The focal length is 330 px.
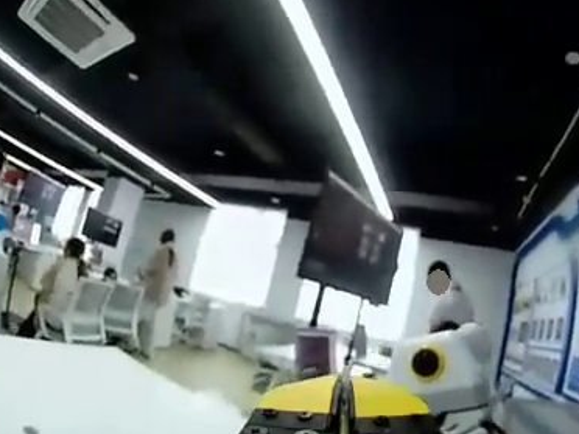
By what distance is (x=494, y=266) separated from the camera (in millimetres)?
4076

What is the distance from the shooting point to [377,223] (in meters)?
1.25

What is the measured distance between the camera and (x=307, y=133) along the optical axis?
3.13m

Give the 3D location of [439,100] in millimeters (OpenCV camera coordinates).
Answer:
(1074, -874, 2134)

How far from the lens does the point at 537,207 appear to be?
304.1 cm

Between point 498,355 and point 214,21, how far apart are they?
189.49 inches

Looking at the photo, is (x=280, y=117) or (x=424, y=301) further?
(x=424, y=301)

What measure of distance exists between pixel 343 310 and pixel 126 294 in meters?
3.02

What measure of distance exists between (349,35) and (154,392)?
207.9 centimetres

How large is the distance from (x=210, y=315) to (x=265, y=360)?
2.75 meters

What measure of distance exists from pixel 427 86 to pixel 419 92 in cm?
9.6

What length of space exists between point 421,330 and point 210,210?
13.970ft

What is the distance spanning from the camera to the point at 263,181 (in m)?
4.68

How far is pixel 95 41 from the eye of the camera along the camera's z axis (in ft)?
6.09

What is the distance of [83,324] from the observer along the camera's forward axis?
2.18 meters

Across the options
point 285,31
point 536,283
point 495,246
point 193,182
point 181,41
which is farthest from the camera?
point 193,182

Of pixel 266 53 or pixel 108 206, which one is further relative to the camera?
pixel 108 206

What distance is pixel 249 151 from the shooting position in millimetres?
3863

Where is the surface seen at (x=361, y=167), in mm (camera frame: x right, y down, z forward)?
(659, -460, 2960)

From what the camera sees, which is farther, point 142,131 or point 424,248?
point 424,248

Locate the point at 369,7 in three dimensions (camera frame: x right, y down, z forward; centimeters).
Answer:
(39.7, -118.2, 153.3)

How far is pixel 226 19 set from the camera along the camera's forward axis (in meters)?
1.83

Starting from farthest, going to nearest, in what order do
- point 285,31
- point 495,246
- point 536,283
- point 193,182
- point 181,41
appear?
point 193,182
point 495,246
point 536,283
point 181,41
point 285,31
